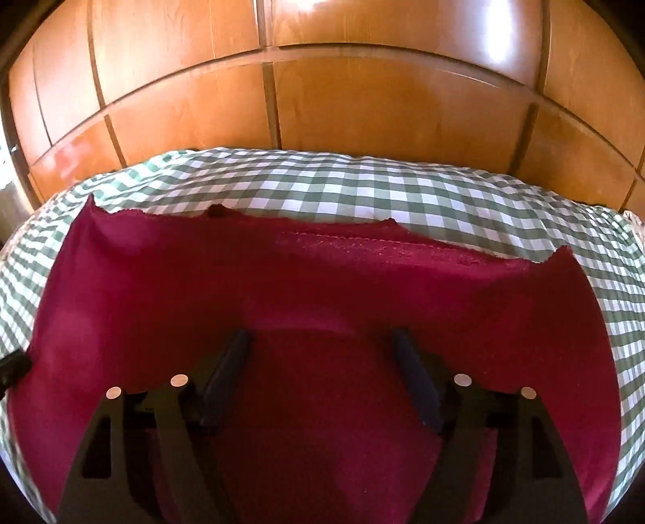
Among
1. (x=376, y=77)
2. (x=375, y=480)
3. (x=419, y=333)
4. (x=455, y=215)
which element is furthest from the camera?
(x=376, y=77)

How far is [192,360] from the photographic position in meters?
0.096

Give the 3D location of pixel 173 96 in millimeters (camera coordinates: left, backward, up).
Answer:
(250, -286, 292)

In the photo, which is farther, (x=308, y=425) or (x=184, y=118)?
(x=184, y=118)

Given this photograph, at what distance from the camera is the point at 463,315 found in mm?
110

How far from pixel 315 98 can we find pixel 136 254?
294mm

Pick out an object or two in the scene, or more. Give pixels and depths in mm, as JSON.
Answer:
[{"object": "green-and-white checked cloth", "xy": [363, 189], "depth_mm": 209}, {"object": "dark red fabric garment", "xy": [161, 290], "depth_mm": 119}]

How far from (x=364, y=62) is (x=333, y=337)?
1.067 feet

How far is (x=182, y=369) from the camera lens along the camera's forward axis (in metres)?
0.093

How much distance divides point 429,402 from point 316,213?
6.04 inches

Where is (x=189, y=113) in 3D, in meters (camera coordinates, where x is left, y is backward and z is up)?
(0.223, -0.312, 0.263)

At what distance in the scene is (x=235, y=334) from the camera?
0.318 ft

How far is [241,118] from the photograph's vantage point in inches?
12.51

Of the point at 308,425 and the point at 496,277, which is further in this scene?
the point at 496,277

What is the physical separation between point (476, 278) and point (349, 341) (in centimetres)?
8.3

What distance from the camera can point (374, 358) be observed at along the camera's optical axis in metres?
0.098

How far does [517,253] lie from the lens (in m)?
0.163

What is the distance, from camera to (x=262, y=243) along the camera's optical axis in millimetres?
138
